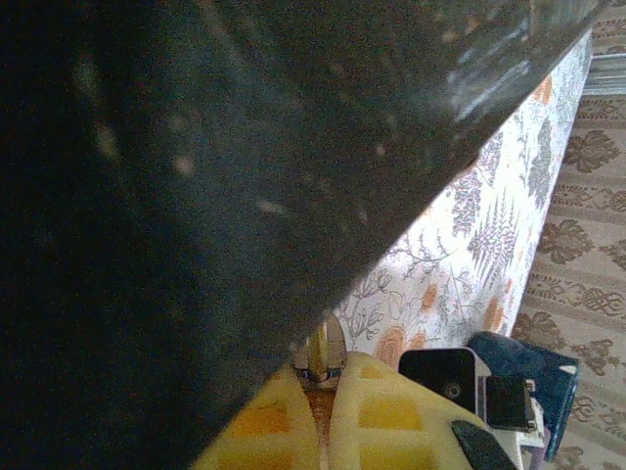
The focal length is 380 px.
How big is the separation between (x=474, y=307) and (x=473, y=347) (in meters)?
0.04

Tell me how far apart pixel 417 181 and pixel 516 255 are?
42.9 cm

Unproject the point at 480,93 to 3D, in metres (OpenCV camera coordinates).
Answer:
(0.030, -0.026, 0.068)

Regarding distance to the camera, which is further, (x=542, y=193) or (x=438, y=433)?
(x=542, y=193)

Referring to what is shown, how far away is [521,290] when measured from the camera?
1.631 ft

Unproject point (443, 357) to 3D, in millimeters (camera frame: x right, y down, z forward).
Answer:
(65, 62, 193)

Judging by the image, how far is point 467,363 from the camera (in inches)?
7.24

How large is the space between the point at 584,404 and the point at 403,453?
567 millimetres

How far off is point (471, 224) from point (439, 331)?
8.7 centimetres

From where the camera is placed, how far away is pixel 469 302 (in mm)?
337

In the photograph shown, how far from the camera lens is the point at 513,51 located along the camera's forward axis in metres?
0.07

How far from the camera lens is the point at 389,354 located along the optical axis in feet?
0.78

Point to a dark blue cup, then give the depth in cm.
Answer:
[523, 353], 33.0 cm

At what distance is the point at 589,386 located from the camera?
484 millimetres

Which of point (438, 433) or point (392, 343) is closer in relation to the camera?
point (438, 433)

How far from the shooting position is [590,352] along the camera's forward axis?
493 mm

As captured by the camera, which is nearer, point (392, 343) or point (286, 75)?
point (286, 75)

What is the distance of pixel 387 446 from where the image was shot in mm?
61
